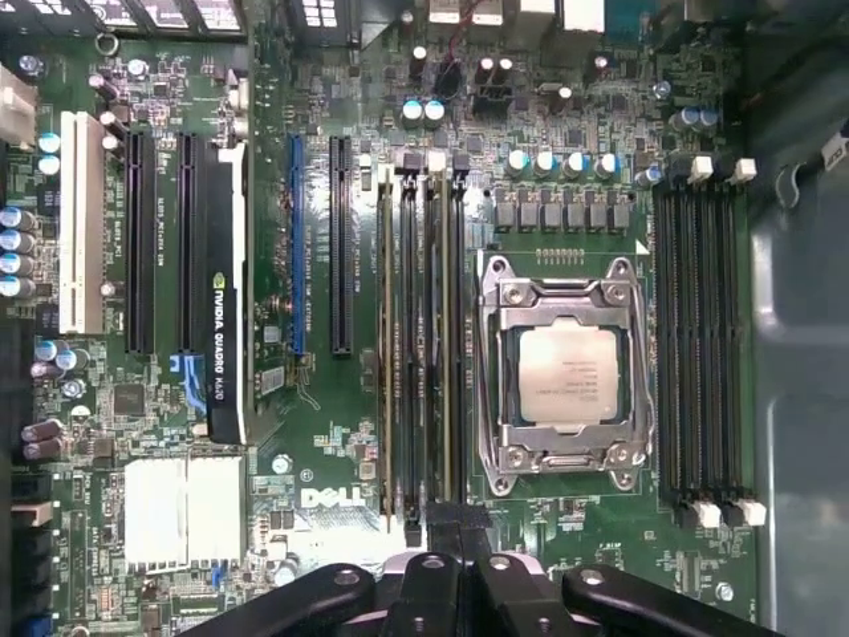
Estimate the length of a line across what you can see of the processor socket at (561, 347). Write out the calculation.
Physical span ≈ 8.3 cm
Endpoints: (559, 278), (567, 472)
Span in the image = √((567 - 559)² + (472 - 278)²) = 194 px
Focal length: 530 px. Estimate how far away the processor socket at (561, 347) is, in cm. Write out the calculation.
Depth = focal length × physical span / span in the image = 530 × 8.3 / 194 = 22.7 cm
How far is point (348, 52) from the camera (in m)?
0.227
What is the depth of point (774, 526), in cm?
23.0
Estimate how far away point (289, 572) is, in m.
0.217
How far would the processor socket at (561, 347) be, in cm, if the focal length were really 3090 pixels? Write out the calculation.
Depth = focal length × physical span / span in the image = 3090 × 8.3 / 194 = 132.2 cm
